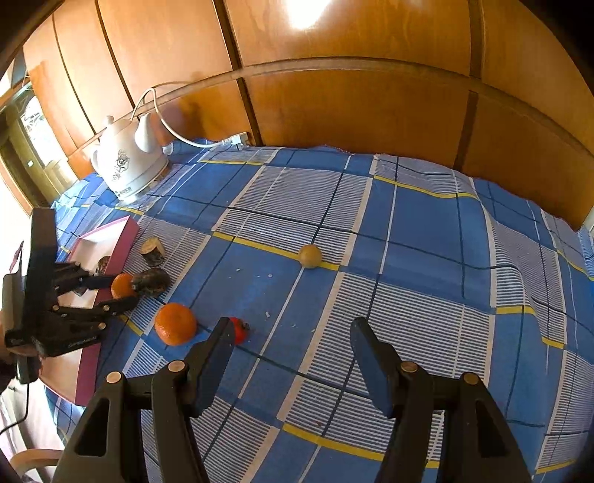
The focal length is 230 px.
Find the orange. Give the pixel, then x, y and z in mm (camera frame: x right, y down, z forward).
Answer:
(121, 285), at (-204, 31, 217)

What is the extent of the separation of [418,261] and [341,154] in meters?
0.22

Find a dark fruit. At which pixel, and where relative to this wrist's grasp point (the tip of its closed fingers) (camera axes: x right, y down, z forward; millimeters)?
(151, 281), offset (-155, -12, 86)

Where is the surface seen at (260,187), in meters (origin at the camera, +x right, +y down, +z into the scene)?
(-0.047, -0.107, 0.324)

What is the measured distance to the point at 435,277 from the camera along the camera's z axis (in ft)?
0.65

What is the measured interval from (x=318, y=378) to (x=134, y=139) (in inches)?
19.48

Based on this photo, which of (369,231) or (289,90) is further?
(289,90)

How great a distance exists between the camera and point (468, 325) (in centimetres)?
16.4

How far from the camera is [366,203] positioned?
271mm

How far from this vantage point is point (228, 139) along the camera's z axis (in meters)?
0.41

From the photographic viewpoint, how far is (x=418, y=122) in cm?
27.1

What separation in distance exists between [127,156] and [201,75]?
0.22 m

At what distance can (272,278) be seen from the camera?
0.765ft

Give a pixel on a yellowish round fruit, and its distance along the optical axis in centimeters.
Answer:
[310,255], 22.2 centimeters

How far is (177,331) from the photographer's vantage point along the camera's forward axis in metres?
0.18

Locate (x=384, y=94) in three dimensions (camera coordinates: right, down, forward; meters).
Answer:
(0.140, -0.249, 0.259)

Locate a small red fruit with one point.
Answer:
[240, 330]

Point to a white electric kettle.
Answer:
(128, 164)

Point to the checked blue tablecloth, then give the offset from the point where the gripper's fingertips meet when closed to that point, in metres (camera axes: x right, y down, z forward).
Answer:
[408,260], offset (0.120, -0.035, 0.087)

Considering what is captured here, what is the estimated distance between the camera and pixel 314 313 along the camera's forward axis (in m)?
0.20

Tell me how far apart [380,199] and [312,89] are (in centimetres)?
21.8

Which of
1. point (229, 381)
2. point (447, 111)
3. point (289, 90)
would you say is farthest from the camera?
point (289, 90)

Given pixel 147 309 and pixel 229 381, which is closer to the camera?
pixel 229 381
